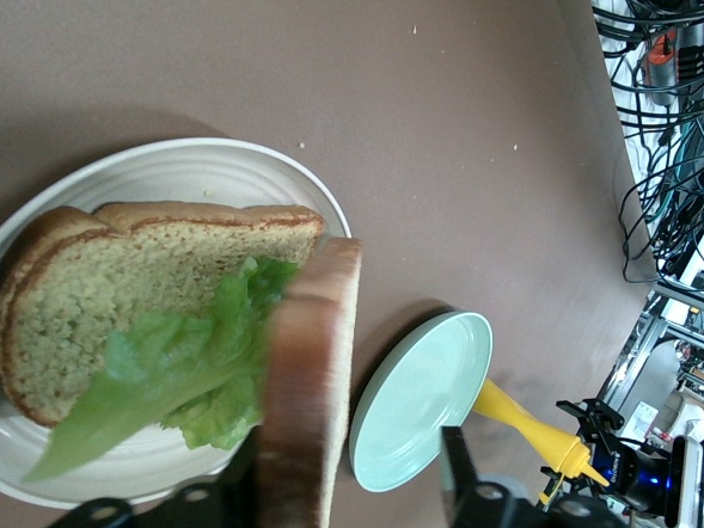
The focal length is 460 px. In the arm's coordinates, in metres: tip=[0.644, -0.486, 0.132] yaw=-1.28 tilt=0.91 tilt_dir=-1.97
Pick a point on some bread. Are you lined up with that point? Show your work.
Bread: pixel (80, 272)
Going straight down, the gripper lands at: (227, 327)
Error right in the image ≈ -0.042 m
Error up in the image ≈ 0.043 m
Image right, in the arm's axes = (cos(yaw), sin(yaw)) = (cos(-1.28), sin(-1.28)) = (0.287, -0.958)
Image up, in the arm's axes = (-sin(yaw), cos(yaw)) = (0.958, 0.287)
Move = error right × image right + error up × image up = -0.042 × (0.287, -0.958) + 0.043 × (0.958, 0.287) = (0.029, 0.053) m
New position = tip + move = (0.644, -0.486) + (0.029, 0.053) = (0.673, -0.433) m
Distance to move = √(0.029² + 0.053²) = 0.060 m
Lined up (within 0.02 m)? 0.060 ≥ 0.02, so no
